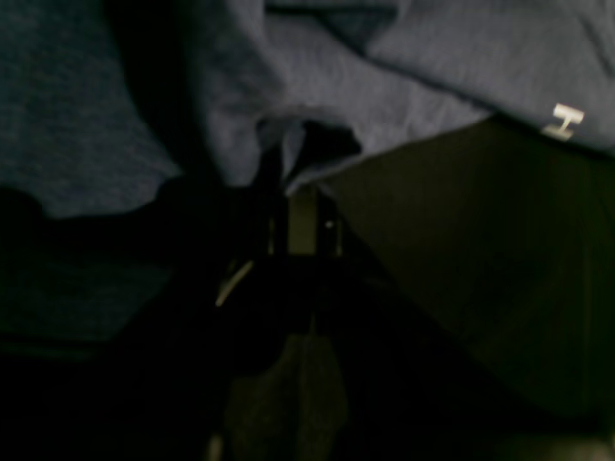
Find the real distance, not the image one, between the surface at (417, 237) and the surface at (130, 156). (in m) 0.123
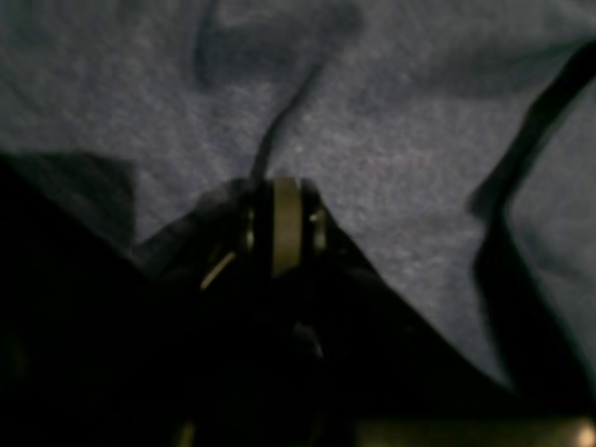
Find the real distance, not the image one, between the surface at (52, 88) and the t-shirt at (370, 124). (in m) 0.100
